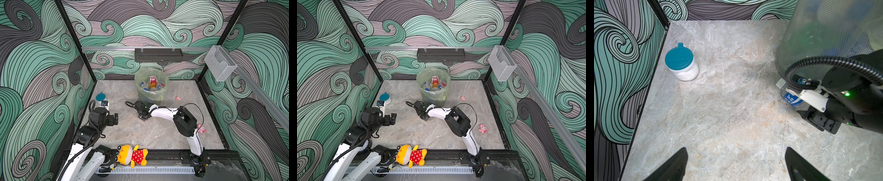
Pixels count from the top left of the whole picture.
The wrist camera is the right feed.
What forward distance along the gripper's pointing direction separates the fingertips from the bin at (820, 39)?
about 19.4cm
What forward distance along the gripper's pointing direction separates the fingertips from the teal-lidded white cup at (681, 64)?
about 25.5cm
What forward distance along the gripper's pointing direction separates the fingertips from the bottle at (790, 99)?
about 21.9cm
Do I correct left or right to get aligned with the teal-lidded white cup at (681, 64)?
left
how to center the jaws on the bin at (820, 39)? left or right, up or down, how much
right: 19.6cm, up: 8.7cm
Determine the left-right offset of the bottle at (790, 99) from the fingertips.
right: 17.9cm
